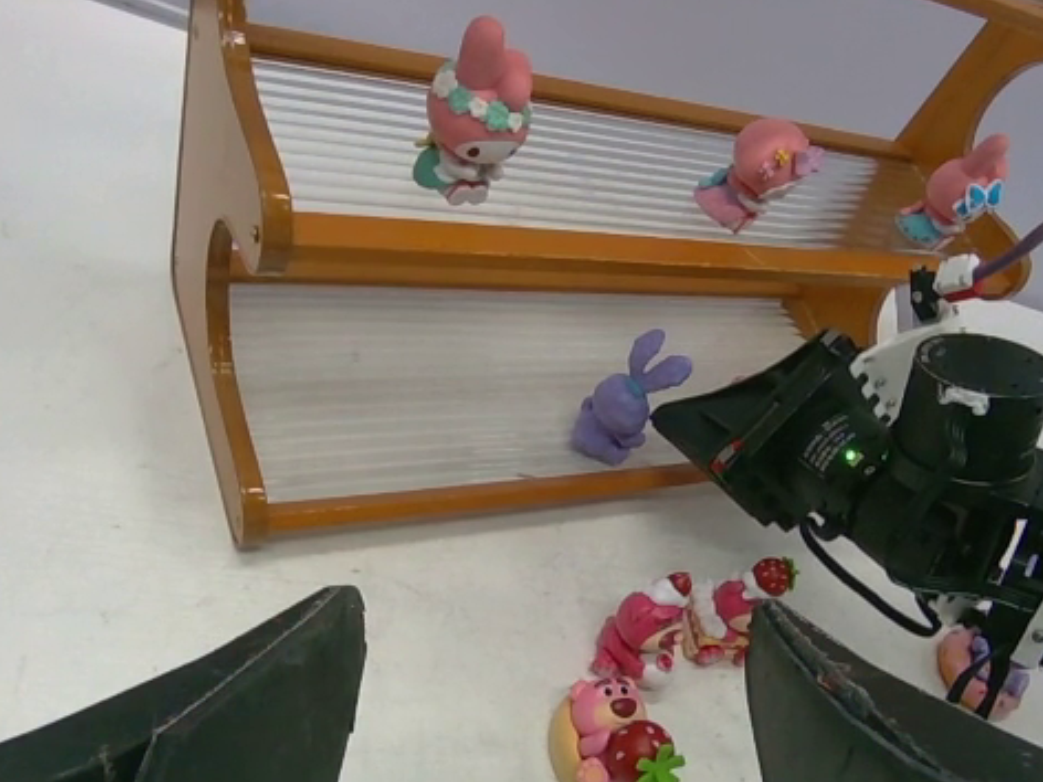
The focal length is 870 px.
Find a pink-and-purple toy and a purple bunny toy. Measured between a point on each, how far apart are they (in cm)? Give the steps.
Pink-and-purple toy: pixel (480, 93), depth ≈ 33.7 cm
Purple bunny toy: pixel (613, 416), depth ≈ 51.2 cm
Gap across the image ≈ 12.1 cm
Depth gap = 51.2 - 33.7 = 17.5 cm
Distance = √(gap across the image² + depth gap²) = √(12.1² + 17.5²) = 21.3 cm
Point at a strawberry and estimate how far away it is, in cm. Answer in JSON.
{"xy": [774, 575], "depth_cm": 45.8}
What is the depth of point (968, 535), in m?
0.370
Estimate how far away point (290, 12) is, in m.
0.652
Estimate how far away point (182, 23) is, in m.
0.614
